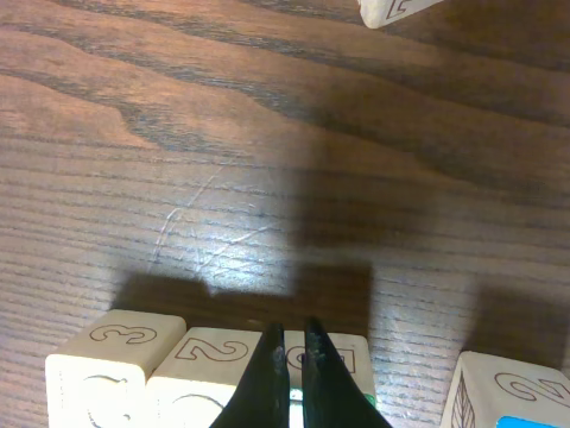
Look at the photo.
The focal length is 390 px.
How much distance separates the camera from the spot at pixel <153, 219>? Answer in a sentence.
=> Seen from the camera, the spot at pixel <153, 219> lies at a depth of 0.127 meters.
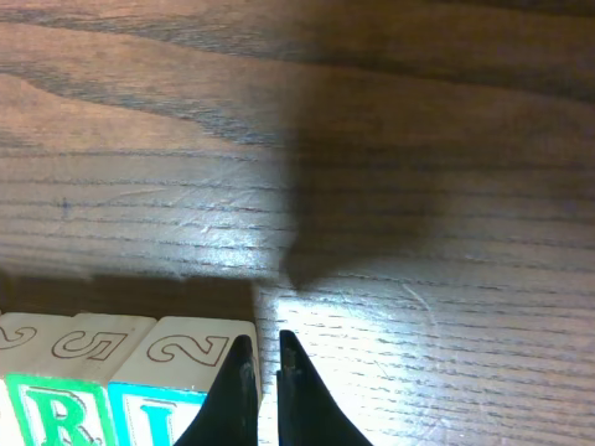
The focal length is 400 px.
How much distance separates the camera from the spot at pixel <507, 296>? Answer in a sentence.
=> Seen from the camera, the spot at pixel <507, 296> lies at a depth of 0.103 meters.
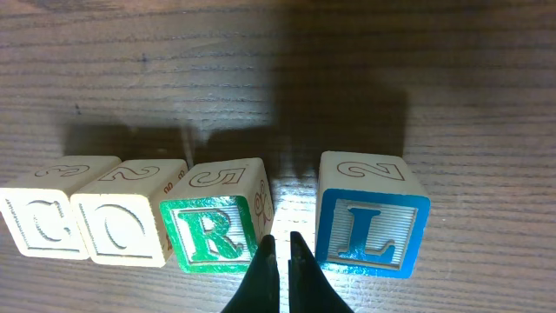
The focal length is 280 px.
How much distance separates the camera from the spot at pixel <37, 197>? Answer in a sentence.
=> Seen from the camera, the spot at pixel <37, 197> lies at a depth of 0.096 meters.
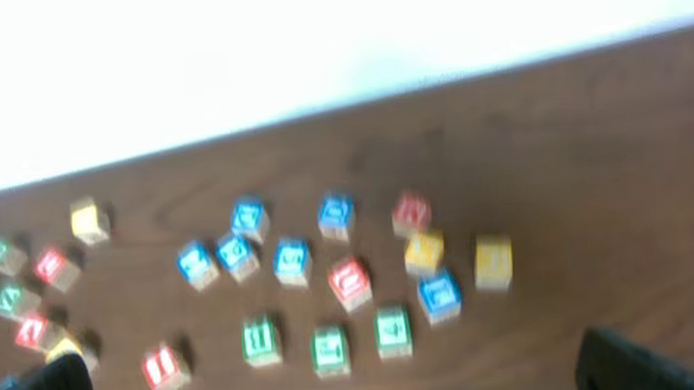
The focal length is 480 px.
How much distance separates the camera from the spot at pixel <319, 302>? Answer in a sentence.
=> Seen from the camera, the spot at pixel <319, 302> lies at a depth of 0.475 meters.
